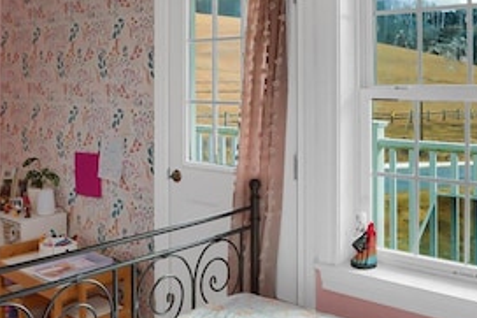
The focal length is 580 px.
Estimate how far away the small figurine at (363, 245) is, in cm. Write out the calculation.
Opposite edges: (370, 221), (369, 269)
Actual span: about 19.4 cm
Span in the image = sqrt((370 - 369)^2 + (269 - 221)^2) = 48 px
Distance from the camera = focal length * actual span / span in the image = 580 * 19.4 / 48 = 234.4 cm
